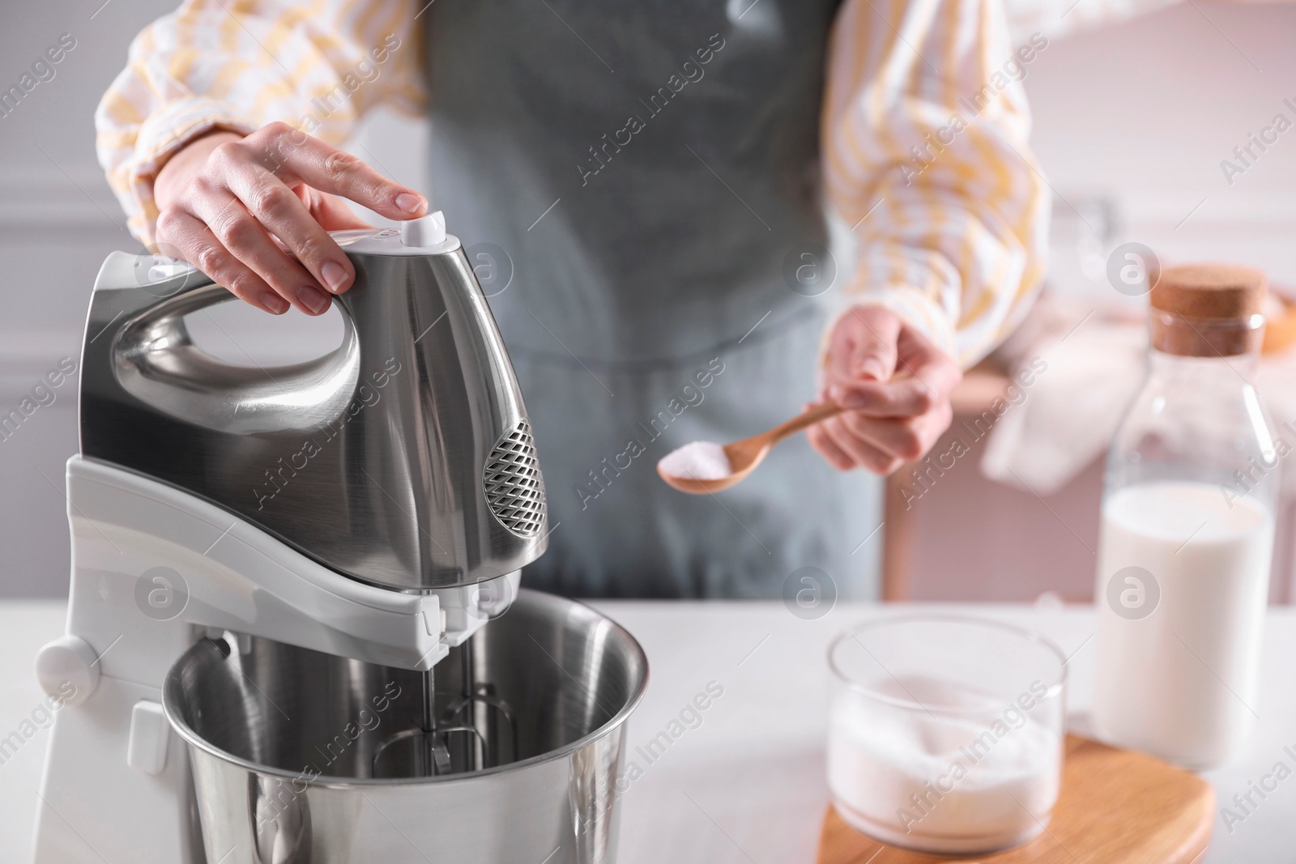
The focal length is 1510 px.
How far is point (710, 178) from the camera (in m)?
1.019
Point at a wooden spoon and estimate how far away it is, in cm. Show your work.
Position in the image: (751, 453)
Opposite edges: (679, 490), (837, 404)
Size in pixels = √((837 - 679)² + (490 - 404)²) = 180 px
Physical size ≈ 10.0 cm
Depth = focal length · physical size / size in pixels = 1510 · 10.0 / 180 = 83.9 cm
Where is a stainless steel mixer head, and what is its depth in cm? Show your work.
Position in the image: (330, 420)
Opposite edges: (84, 346), (539, 474)
Size in pixels = √((539 - 84)² + (474 - 346)²) = 473 px
Physical size ≈ 18.3 cm
Depth = focal length · physical size / size in pixels = 1510 · 18.3 / 473 = 58.4 cm
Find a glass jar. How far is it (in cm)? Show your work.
Position in the image: (1187, 529)
Opposite edges: (1168, 758), (1215, 265)
Size in pixels = √((1215 - 1168)² + (758 - 265)²) = 495 px
Physical size ≈ 26.1 cm
Depth = focal length · physical size / size in pixels = 1510 · 26.1 / 495 = 79.6 cm
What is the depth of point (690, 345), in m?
1.053
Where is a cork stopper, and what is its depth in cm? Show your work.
Position in the image: (1208, 310)
Opposite edges: (1153, 317), (1264, 302)
Size in pixels = √((1264 - 1153)² + (317 - 302)²) = 112 px
Physical size ≈ 5.7 cm
Depth = focal length · physical size / size in pixels = 1510 · 5.7 / 112 = 76.8 cm
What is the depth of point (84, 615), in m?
0.647
